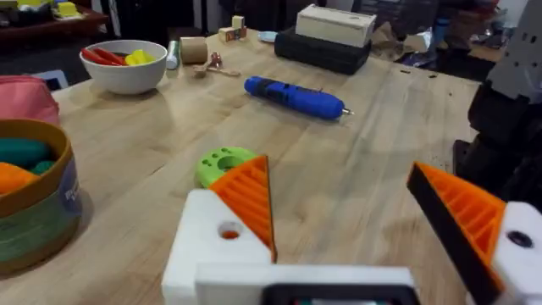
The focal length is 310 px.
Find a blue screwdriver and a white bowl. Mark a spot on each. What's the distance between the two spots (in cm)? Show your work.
Blue screwdriver: at (296, 96), depth ≈ 58.1 cm
White bowl: at (127, 70), depth ≈ 53.6 cm
Offset in the image plane ≈ 30.1 cm
Depth offset = 58.1 − 53.6 = 4.5 cm
Distance = √(offset in the image plane² + depth offset²) = √(30.1² + 4.5²) = 30.4 cm
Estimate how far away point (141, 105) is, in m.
0.571
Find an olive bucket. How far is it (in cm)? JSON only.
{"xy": [30, 207], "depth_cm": 26.1}
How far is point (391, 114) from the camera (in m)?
0.629
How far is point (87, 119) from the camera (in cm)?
51.6
